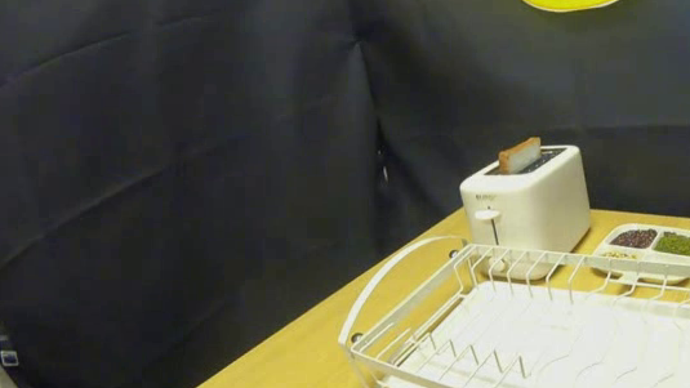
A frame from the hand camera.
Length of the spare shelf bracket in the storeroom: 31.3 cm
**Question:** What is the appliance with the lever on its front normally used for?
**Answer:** It's used for browning slices of bread.

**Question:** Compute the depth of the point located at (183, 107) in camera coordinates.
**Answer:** 0.820 m

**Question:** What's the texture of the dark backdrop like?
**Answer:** Creased, wrinkled fabric

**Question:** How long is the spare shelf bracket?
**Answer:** 31.3 cm

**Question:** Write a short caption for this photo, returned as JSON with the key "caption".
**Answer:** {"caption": "A white toaster and a wire rack on a wooden table against black cloth"}

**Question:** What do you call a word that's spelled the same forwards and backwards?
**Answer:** It's called a palindrome.

